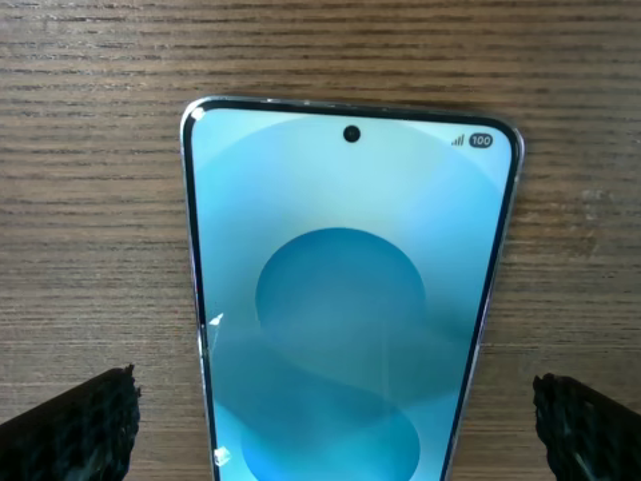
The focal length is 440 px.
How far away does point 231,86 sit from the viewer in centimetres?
9.4

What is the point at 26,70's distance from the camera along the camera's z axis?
9.6 cm

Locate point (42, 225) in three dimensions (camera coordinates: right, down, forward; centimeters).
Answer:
(-6.8, -0.4, 11.0)

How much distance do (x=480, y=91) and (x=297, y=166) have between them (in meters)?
0.04

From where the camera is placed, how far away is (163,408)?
0.13 meters

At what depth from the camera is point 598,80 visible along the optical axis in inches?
3.47

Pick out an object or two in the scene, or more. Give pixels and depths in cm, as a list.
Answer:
- phone (346,294): 10.4 cm

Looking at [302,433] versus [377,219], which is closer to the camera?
[377,219]

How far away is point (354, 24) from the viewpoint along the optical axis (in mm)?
87

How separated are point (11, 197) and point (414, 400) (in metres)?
0.11

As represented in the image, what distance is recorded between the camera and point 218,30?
0.09 m

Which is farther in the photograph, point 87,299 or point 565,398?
point 87,299

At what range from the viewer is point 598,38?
8.5 centimetres

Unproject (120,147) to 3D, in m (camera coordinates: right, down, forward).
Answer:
(-0.045, -0.021, 0.101)

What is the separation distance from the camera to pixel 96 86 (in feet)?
0.32

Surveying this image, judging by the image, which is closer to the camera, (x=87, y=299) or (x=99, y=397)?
(x=99, y=397)

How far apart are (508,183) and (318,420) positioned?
81mm

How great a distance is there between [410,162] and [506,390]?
0.08m
